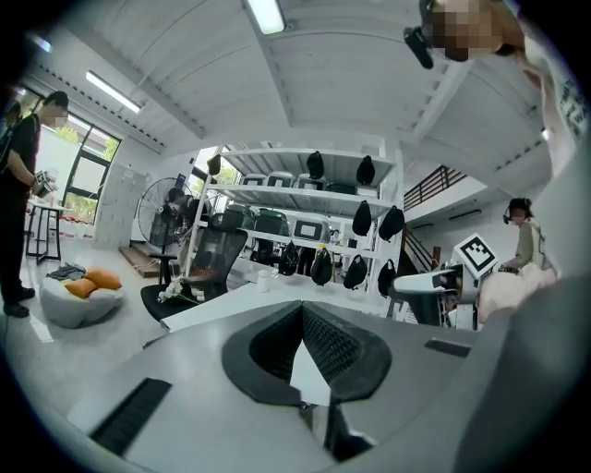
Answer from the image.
- Compared with the spot at pixel (254, 119), is the spot at pixel (201, 203) farther from the camera?
- nope
- Is the spot at pixel (334, 201) at a shallower depth than the spot at pixel (258, 294)?
- nope
- So how far is the spot at pixel (261, 257) from the spot at pixel (201, 203)?
- Going straight from the spot at pixel (261, 257) to the spot at pixel (201, 203) covers 110cm.
- The spot at pixel (261, 257): more than 100cm from the lens or not?
- yep
